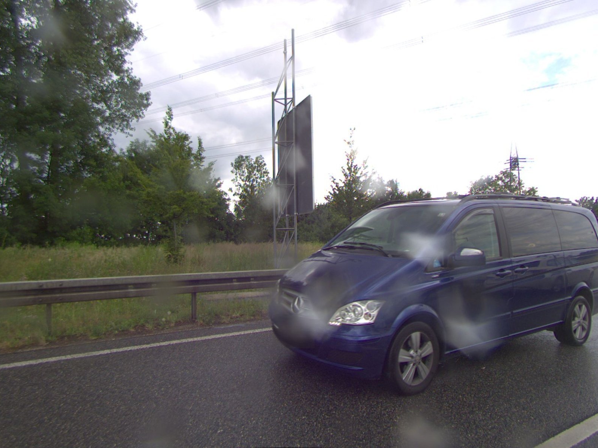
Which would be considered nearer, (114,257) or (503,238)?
(503,238)

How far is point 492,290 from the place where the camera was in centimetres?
404

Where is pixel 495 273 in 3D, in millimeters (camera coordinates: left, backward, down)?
(-2187, -4159, 529)

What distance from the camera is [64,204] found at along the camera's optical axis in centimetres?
2404

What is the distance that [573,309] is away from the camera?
5.01 m

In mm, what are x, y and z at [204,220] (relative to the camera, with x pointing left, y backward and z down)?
(8480, -32578, -269)

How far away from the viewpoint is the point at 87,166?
87.9ft

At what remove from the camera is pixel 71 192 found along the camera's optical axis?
25467 millimetres

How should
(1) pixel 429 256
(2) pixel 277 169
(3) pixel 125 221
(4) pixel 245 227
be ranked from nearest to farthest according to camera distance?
(1) pixel 429 256 → (2) pixel 277 169 → (3) pixel 125 221 → (4) pixel 245 227

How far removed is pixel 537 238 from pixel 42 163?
92.1 ft

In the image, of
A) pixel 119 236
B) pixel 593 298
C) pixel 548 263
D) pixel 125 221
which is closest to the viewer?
pixel 548 263

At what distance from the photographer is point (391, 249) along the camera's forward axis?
490 centimetres

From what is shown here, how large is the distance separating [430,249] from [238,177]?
116 feet

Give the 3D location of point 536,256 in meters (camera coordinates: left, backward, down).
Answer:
(-2.90, -4.57, 0.38)

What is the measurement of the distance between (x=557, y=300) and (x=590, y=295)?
1.04 m

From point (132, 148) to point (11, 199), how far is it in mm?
16417

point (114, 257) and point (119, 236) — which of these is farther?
point (119, 236)

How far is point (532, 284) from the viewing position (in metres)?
4.53

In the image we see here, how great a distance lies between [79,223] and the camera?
27300mm

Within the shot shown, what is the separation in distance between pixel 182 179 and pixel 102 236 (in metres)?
19.2

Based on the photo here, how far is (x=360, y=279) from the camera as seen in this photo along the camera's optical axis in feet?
15.5

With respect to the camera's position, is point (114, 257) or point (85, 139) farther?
point (85, 139)

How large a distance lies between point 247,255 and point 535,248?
11.5 metres
